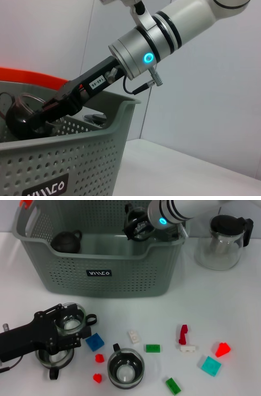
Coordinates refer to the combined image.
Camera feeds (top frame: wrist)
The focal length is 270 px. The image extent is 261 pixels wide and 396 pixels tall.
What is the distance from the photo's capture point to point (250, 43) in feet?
2.799

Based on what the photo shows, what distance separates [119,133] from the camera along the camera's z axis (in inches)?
14.52

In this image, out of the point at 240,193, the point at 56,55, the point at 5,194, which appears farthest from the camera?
the point at 240,193

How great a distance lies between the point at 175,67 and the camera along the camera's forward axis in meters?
0.952

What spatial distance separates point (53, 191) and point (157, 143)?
2.418ft

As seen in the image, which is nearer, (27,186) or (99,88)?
(27,186)

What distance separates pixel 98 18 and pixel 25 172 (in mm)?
490

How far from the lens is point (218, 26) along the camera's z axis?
2.924ft

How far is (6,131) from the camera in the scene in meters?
0.494

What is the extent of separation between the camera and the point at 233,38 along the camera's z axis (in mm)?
872

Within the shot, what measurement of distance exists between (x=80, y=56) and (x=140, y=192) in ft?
1.086

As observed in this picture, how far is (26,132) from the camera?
0.373 meters

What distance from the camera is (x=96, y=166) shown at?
335 mm

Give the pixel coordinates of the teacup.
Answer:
[17,116]

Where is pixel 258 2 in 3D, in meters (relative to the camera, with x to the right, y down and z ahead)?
(0.387, -0.288, 0.841)

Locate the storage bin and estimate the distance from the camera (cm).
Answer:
(86,169), 31.7 cm

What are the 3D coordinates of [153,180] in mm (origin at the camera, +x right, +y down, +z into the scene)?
(52, 192, 632)

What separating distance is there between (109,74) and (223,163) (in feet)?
2.144

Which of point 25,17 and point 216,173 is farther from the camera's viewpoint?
point 216,173
